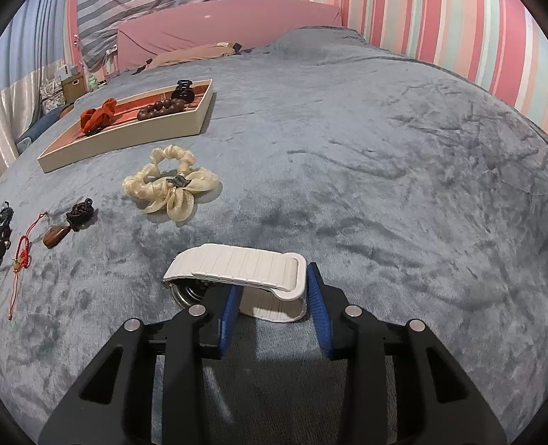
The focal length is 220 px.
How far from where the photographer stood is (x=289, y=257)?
10.7 cm

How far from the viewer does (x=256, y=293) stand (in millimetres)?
119

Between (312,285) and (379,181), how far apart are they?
14.7 cm

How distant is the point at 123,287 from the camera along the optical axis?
4.67 inches

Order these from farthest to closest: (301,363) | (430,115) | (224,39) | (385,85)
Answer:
(224,39) > (385,85) > (430,115) > (301,363)

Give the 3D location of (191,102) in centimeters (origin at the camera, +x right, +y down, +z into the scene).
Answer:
(-16.5, -23.9, 36.8)

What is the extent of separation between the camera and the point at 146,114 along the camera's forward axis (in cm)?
29.5

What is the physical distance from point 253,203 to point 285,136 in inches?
4.66

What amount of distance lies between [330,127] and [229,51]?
153.0cm

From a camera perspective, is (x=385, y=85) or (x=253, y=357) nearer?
(x=253, y=357)

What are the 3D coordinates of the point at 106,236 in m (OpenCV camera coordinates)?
(-0.138, 0.012, 0.142)

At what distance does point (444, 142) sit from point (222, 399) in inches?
14.72

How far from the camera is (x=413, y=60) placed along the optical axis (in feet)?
1.222

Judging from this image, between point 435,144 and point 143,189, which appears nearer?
point 143,189

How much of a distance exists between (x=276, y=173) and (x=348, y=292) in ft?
0.394

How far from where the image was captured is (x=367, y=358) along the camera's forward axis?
5.2 centimetres

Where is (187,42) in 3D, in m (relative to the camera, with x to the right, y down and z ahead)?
(-0.703, -1.464, 1.223)

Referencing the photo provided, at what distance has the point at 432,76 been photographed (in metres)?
0.310

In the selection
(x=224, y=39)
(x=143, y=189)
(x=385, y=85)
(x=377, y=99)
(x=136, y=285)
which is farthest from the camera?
(x=224, y=39)

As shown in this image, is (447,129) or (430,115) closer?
(447,129)

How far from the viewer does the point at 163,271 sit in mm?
131

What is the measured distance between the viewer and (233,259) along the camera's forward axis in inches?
4.03
